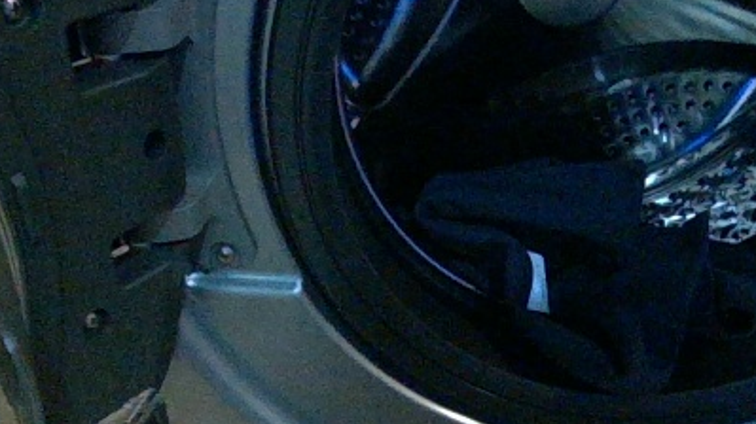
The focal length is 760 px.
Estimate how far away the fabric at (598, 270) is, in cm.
42.5
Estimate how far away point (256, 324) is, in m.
0.39
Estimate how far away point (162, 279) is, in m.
0.33
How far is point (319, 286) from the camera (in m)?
0.38
